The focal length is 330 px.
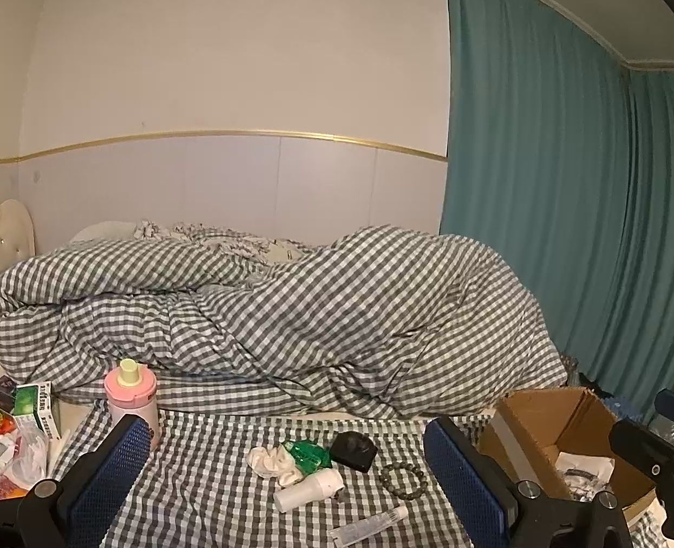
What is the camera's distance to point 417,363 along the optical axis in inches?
22.37

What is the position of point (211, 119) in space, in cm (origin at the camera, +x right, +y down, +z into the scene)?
(-47.9, -64.6, 119.2)

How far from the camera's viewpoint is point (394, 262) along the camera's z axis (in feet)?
1.91

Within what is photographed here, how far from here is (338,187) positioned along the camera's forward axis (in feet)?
4.41

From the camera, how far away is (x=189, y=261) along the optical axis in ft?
2.07

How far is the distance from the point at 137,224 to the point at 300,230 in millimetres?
647

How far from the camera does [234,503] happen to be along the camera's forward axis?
361 millimetres

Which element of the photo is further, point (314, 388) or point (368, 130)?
point (368, 130)

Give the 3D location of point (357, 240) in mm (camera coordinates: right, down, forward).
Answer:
(37, -59, 589)

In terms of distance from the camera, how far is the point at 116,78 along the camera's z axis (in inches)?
41.25

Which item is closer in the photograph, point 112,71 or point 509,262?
point 112,71

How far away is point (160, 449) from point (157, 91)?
53.18 inches

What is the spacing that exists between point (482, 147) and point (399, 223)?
59.3 cm

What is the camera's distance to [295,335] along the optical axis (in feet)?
1.78

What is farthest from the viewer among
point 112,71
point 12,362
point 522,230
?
point 522,230

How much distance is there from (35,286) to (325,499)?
60.7cm

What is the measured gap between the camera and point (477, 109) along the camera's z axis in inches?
53.62

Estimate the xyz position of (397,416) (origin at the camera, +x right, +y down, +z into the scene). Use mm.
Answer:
(123, 267, 592)

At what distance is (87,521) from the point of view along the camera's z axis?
1.86 inches

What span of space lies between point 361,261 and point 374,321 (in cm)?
10.2

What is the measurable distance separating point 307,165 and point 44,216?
126.8 centimetres

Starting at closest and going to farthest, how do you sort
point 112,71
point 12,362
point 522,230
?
point 12,362
point 112,71
point 522,230

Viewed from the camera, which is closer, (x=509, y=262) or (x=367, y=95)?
(x=367, y=95)
